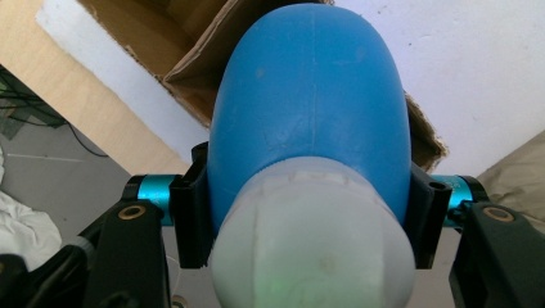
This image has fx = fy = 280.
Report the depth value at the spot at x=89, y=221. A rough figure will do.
Its depth is about 1285 mm.
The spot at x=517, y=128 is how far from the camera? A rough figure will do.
Roughly 308 mm.
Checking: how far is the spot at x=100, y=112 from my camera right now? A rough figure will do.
It's about 378 mm away.
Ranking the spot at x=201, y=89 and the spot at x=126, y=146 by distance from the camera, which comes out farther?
I'd go with the spot at x=126, y=146.
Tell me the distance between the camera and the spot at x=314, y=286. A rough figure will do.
I'd estimate 48 mm.
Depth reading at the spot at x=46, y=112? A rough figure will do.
Depth: 1116 mm.
